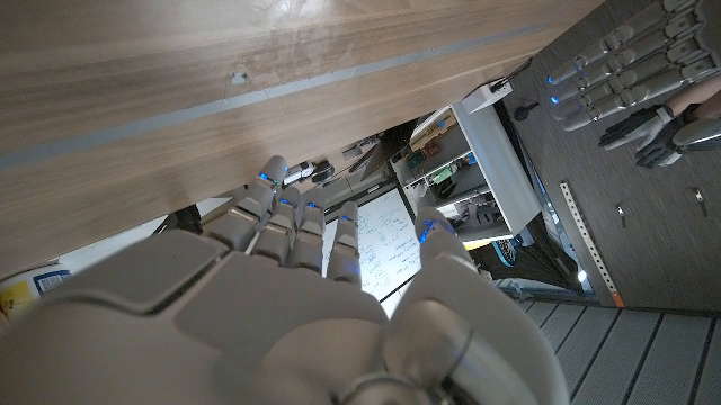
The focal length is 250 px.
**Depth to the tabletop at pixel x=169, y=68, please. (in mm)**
The depth is 179 mm.

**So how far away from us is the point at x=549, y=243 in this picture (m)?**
Its depth is about 1.775 m.

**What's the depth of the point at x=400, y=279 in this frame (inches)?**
Looks like 81.9 in.

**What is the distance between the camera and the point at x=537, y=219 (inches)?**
It's roughly 70.5 in from the lens.

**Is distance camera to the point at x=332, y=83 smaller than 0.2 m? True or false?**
false

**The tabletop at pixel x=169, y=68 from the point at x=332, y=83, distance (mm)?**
I'd say 172 mm.

